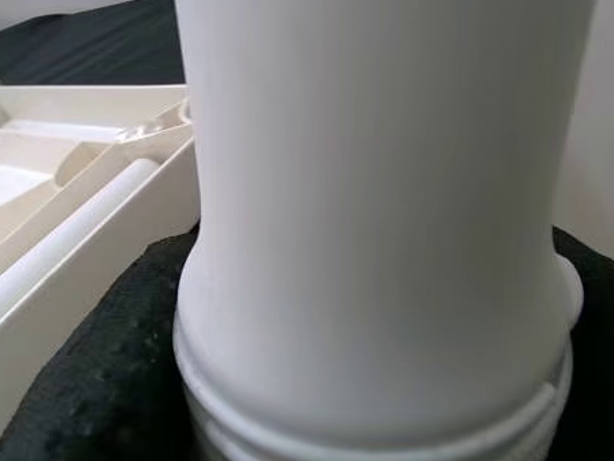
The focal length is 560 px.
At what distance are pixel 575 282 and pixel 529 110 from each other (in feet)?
0.09

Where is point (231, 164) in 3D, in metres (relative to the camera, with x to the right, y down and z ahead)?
(-0.008, -0.007, 0.060)

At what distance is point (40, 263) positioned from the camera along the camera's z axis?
21.9 cm

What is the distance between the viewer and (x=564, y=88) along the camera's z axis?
0.191 feet

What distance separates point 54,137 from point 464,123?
1.075 ft

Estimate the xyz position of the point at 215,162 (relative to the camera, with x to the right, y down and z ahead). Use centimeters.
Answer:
(-1.0, -0.7, 6.1)

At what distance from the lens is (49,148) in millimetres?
334

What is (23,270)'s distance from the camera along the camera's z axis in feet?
0.71

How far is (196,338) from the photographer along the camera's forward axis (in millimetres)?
63

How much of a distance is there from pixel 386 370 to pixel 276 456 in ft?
0.05

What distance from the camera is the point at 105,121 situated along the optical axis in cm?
33.5

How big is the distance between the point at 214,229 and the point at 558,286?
0.134 feet

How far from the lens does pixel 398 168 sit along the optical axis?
5.5 cm

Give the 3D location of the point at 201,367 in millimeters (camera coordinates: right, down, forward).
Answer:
(-12, 15, 63)

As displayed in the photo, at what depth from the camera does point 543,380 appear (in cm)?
6.2

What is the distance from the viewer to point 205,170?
0.06 metres

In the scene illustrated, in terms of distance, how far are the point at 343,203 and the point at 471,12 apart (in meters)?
0.02

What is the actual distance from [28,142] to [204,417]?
34.2cm
